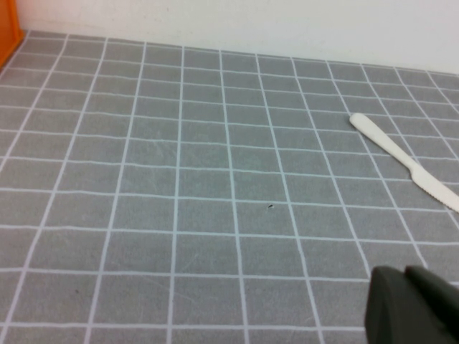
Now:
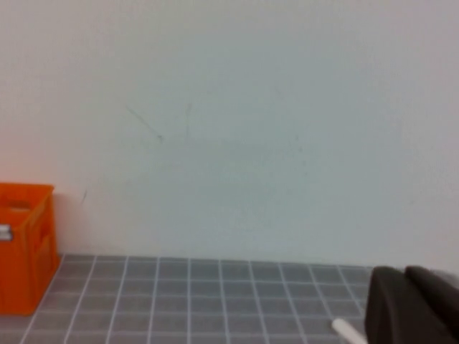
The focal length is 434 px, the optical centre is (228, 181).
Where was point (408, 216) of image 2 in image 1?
out of view
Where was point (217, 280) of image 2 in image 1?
[217, 70]
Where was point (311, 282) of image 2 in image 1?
[328, 78]
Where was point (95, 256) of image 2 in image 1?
[68, 35]
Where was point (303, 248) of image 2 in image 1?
[323, 39]
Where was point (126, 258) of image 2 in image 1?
[105, 39]
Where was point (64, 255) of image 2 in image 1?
[29, 31]
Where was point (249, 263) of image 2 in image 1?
[256, 55]
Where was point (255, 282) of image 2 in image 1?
[262, 74]
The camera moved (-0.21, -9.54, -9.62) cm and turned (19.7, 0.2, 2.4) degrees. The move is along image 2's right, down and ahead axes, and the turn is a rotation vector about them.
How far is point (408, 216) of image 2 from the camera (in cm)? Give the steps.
Match in image 1: out of view, so can't triangulate
Depth ≈ 69.5 cm
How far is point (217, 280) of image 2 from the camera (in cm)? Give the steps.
Match in image 1: (217, 70)
Lens distortion: small
Corrected for the turn = (217, 70) rotated by (-19.7, -0.2, -2.4) degrees = (214, 222)
Parallax in y = 222 - 280 = -58 px
Pixels from centre = 222 - 181 = 41 px
Depth = (focal length · move down - pixels from centre · move ahead) / parallax = (434 · (-9.54) - 41 · (-9.62)) / (-58) = (-4140.36 - (-394.42)) / (-58) = -3745.94 / (-58) = 64.6 cm
